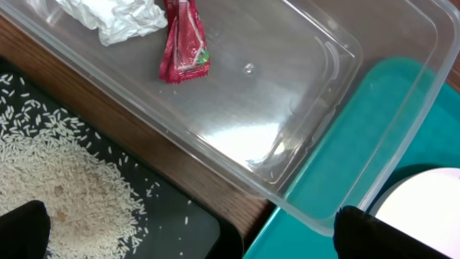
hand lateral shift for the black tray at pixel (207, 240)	right: 1.3 centimeters
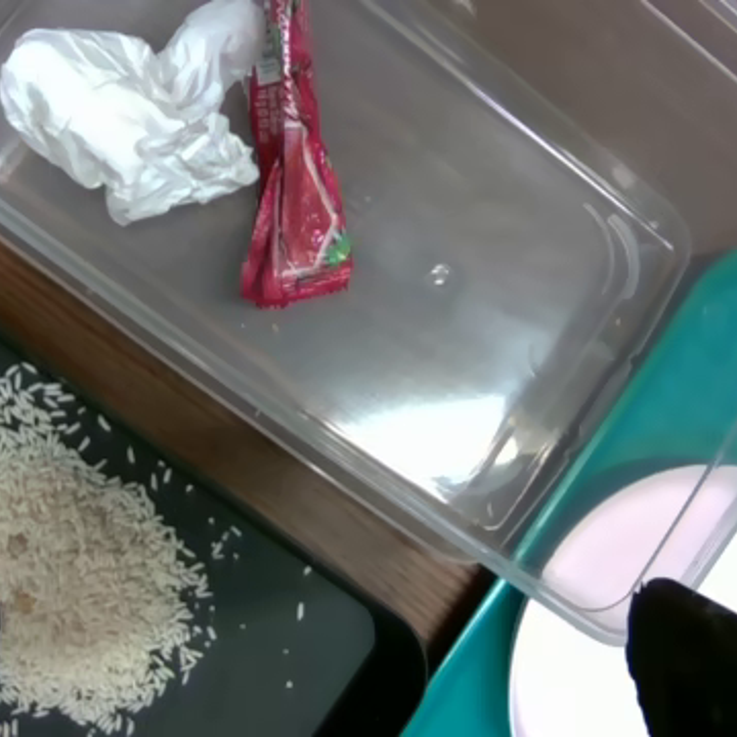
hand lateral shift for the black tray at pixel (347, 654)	right: 1.3 centimeters
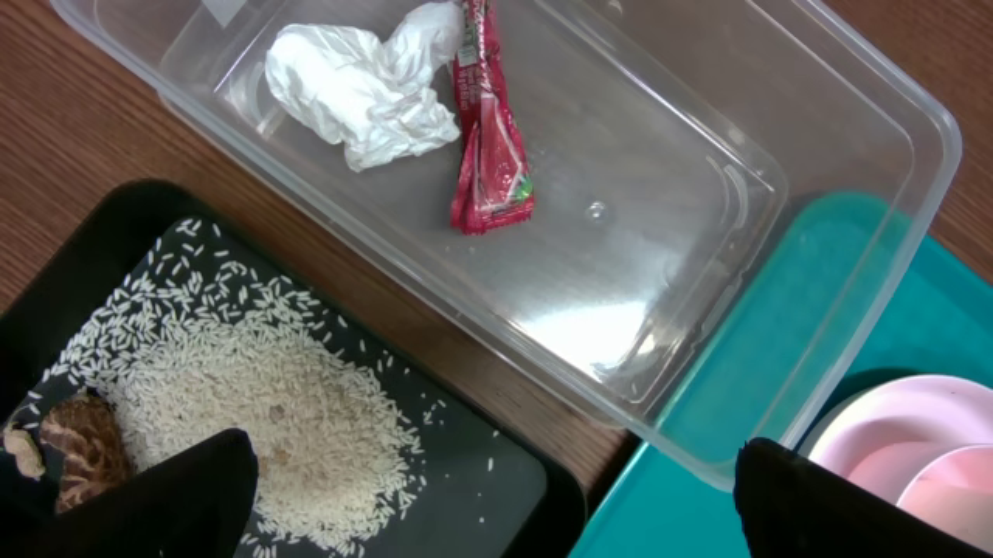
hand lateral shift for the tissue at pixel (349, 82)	left: 6.5 centimeters
